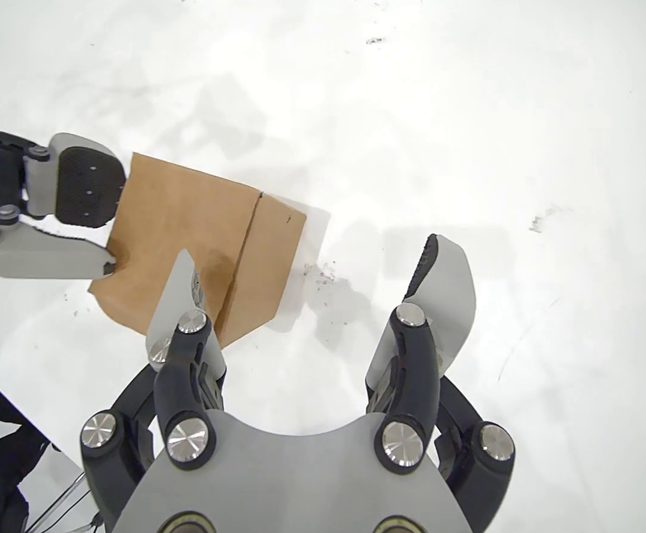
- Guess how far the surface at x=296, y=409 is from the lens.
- I'd say 21.3 centimeters.
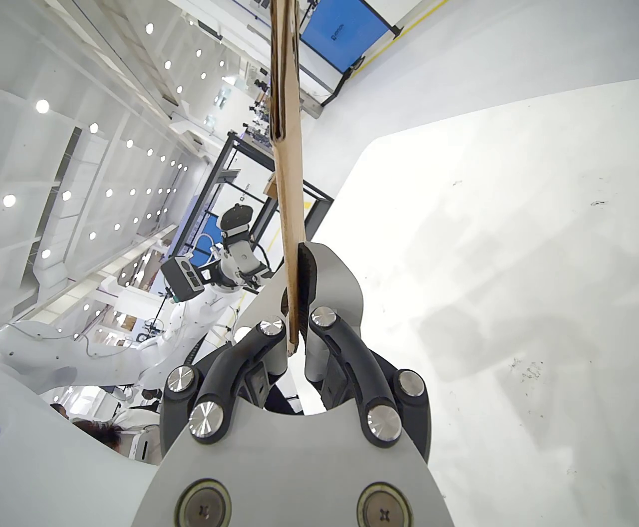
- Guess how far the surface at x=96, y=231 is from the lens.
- I'd say 460.5 centimeters.
